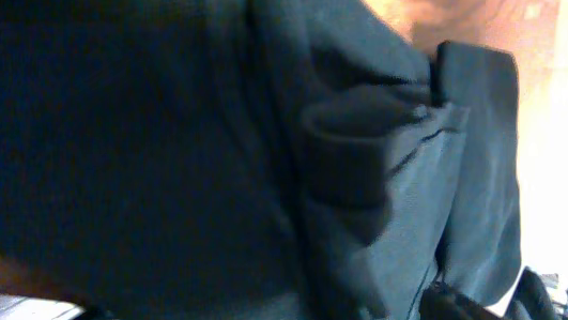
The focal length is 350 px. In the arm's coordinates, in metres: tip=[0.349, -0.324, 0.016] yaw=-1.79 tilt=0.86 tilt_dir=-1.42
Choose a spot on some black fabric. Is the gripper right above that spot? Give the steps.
Black fabric: pixel (212, 155)
Where the gripper would land: (217, 270)
Error right in the image ≈ 0.004 m
Error up in the image ≈ 0.037 m
Image right, in the arm's axes = (cos(yaw), sin(yaw)) = (cos(-1.79), sin(-1.79)) = (-0.217, -0.976)
Image up, in the arm's axes = (-sin(yaw), cos(yaw)) = (0.976, -0.217)
Move = error right * image right + error up * image up = 0.004 * (-0.217, -0.976) + 0.037 * (0.976, -0.217) = (0.035, -0.012) m
Target = tip + move = (0.349, -0.324) + (0.035, -0.012) = (0.384, -0.336) m
Length of the move = sqrt(0.035^2 + (-0.012)^2) = 0.037 m
Lined up (within 0.02 m)? 0.037 >= 0.02, so no
